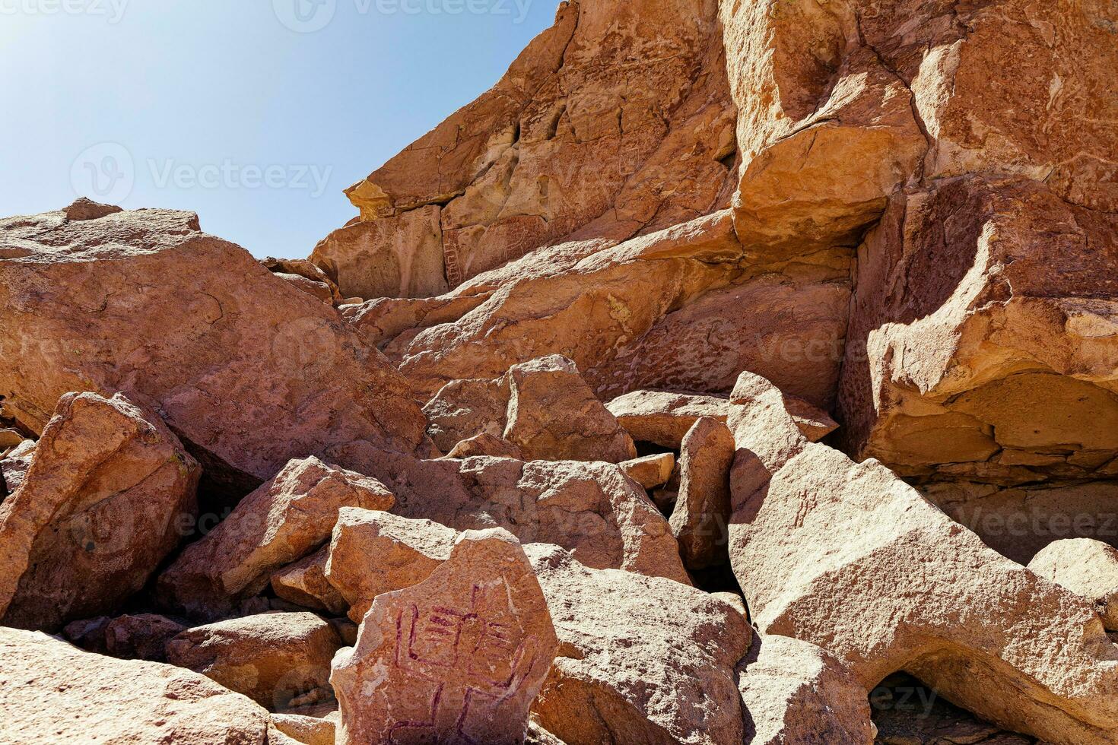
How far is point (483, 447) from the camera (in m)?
3.641
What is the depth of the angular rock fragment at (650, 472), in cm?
355.3
